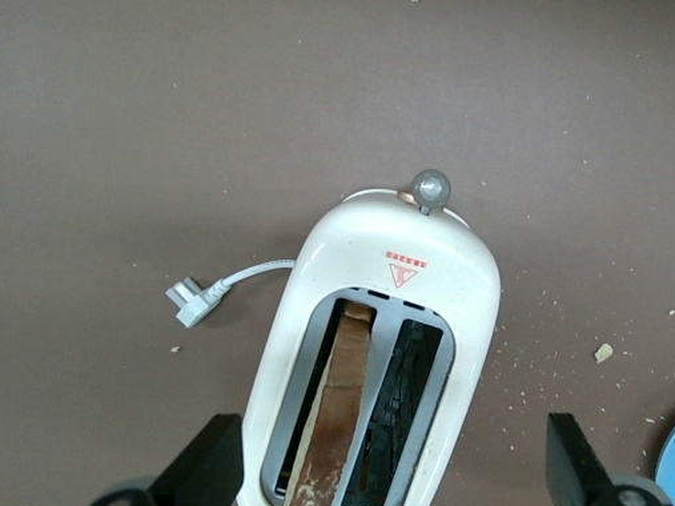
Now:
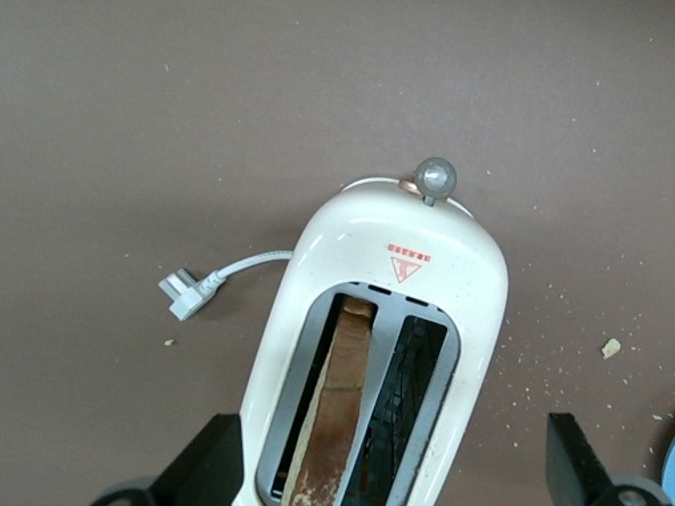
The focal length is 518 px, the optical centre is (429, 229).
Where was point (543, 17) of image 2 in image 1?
[535, 35]
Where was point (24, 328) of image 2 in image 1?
[36, 335]
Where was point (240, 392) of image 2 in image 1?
[245, 395]
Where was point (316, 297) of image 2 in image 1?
[318, 302]
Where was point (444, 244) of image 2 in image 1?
[439, 251]
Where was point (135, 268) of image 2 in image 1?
[143, 277]
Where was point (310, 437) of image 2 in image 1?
[313, 432]
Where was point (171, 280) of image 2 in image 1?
[177, 288]
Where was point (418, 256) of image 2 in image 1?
[415, 262]
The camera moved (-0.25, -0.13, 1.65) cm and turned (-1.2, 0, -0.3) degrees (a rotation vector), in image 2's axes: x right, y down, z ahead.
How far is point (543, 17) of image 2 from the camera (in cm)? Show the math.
Same point in image 1: (535, 35)
Lens distortion: small
With the camera's turn undone = (535, 35) rotated by (1.2, 0, 0.3) degrees = (537, 23)
Parallax in x = 537 - 543 = -6 px, too small to triangulate
Depth by eye ~ 42.6 cm
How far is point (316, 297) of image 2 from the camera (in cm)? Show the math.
Same point in image 1: (318, 302)
Lens distortion: small
With the camera's turn undone = (318, 302) rotated by (1.2, 0, 0.3) degrees = (318, 290)
Parallax in y = 290 - 297 = -7 px, too small to triangulate
Depth by eye ~ 28.0 cm
